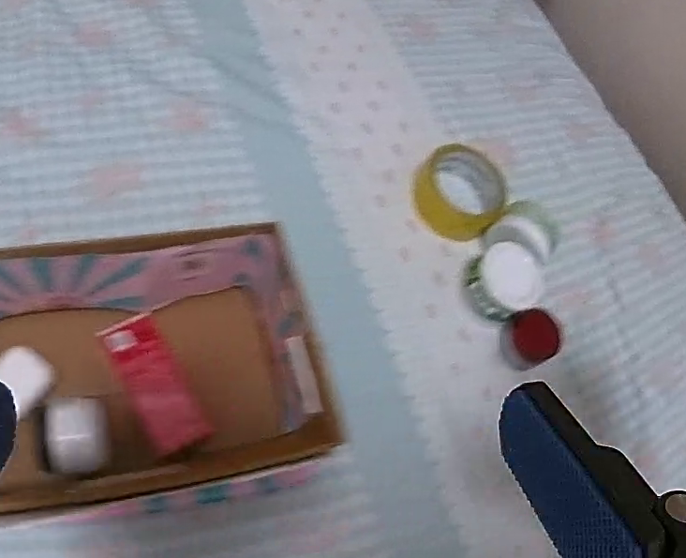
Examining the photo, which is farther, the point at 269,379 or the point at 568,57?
the point at 568,57

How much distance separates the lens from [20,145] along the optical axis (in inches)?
18.02

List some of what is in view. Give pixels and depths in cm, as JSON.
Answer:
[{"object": "cardboard box", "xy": [303, 387], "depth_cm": 39.0}, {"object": "white jar", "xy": [78, 436], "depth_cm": 34.5}, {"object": "small red-capped jar", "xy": [534, 338], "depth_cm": 50.8}, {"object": "yellow tape roll", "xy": [462, 190], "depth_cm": 59.4}, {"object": "red carton", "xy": [155, 383], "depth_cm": 38.2}, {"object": "white-lidded round tub", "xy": [509, 277], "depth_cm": 51.2}]

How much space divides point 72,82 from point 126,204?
15.6cm

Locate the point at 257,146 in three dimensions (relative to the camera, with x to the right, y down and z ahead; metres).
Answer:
(-0.081, -0.127, 0.541)

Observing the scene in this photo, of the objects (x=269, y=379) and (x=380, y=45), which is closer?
(x=269, y=379)

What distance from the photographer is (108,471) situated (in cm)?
37.0

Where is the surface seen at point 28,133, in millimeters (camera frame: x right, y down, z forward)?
(-289, -132, 466)

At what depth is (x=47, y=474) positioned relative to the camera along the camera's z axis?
35.5cm

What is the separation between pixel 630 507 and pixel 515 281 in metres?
0.454

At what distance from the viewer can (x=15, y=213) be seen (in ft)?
1.416

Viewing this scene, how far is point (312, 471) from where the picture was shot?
422 millimetres

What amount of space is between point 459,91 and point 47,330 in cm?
52.7

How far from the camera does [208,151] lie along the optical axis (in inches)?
20.51

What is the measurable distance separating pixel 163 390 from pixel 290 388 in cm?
9.0

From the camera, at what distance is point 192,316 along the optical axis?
444 millimetres

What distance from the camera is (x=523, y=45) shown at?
0.761 meters

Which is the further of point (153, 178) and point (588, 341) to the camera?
point (588, 341)
